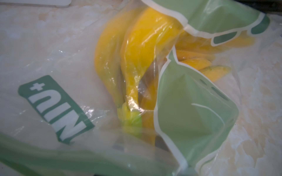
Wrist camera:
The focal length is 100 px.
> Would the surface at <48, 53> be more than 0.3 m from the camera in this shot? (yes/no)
No.
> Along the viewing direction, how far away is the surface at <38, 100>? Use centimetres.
Around 11.9 cm.
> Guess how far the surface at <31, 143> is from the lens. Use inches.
Around 4.1 in.
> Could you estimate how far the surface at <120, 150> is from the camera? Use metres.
Around 0.086 m.
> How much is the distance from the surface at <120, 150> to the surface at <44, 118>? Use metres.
Around 0.099 m.
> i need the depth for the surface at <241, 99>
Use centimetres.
Around 18.7 cm.
